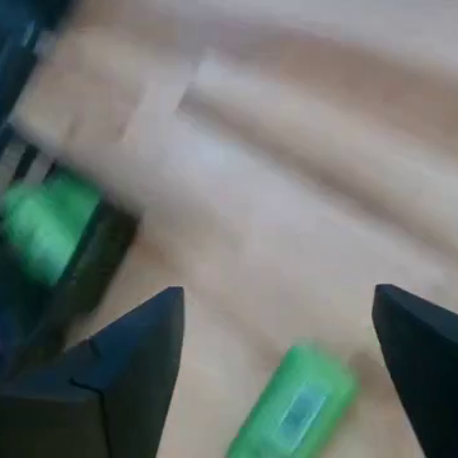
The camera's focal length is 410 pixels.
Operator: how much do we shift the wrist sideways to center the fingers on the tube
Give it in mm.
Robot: right 13
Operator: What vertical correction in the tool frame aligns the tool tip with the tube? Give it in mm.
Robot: down 90
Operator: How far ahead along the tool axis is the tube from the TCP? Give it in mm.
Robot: 59
